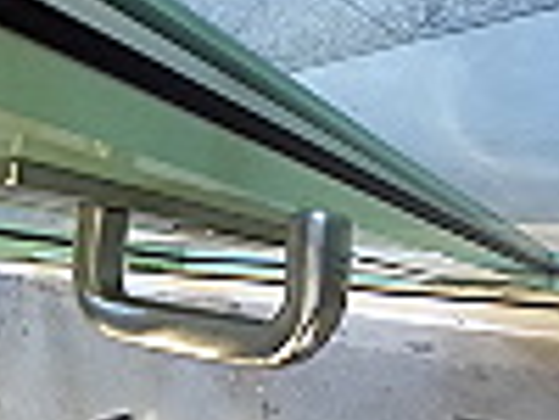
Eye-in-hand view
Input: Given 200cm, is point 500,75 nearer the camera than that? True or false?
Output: True.
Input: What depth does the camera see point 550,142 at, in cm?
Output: 106.2cm.
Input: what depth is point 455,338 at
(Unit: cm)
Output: 105.6cm.
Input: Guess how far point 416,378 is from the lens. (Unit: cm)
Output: 108.4cm.
